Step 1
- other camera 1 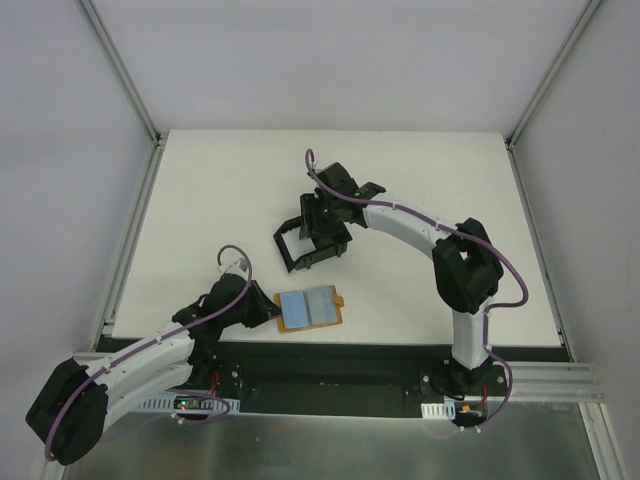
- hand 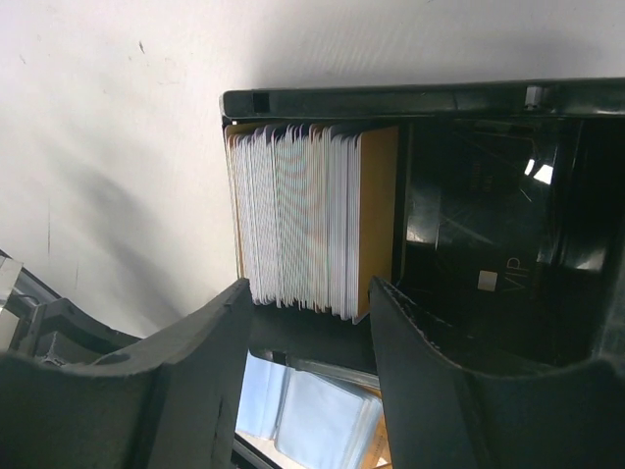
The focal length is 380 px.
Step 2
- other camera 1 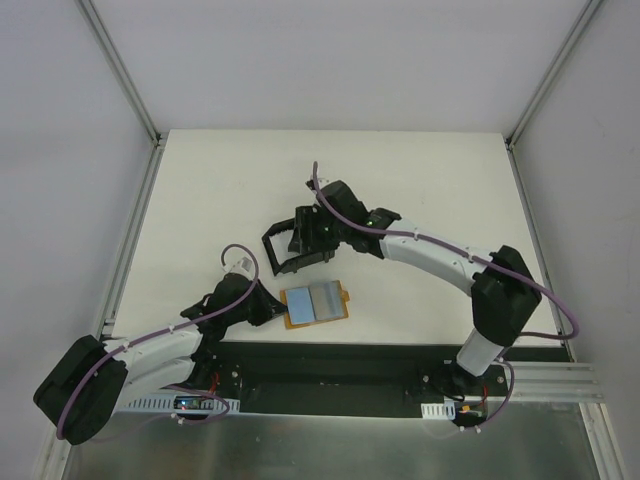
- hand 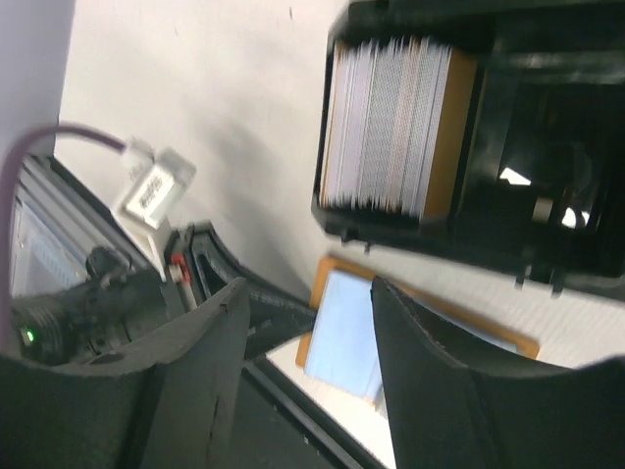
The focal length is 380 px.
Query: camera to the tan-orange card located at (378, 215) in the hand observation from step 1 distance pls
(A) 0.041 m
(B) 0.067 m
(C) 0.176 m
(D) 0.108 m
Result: (C)
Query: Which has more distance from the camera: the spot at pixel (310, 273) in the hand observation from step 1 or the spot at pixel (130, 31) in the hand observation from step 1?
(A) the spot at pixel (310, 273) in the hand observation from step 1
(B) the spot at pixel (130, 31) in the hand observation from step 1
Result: (B)
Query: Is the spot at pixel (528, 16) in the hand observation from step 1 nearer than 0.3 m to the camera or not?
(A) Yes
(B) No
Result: (A)
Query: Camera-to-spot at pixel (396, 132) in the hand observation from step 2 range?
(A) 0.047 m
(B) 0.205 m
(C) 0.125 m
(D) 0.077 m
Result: (B)
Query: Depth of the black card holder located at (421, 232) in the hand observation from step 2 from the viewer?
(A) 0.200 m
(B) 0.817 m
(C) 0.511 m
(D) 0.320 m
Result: (A)
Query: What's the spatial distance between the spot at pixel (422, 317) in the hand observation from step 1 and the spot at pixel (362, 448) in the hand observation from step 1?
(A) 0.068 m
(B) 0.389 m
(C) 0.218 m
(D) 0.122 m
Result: (C)
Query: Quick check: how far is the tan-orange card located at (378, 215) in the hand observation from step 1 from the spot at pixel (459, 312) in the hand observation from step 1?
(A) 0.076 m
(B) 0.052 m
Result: (A)
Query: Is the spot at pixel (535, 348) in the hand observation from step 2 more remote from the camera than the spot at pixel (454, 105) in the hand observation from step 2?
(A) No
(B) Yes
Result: (B)
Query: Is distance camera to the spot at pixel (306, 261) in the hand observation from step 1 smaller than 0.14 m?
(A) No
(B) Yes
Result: (A)
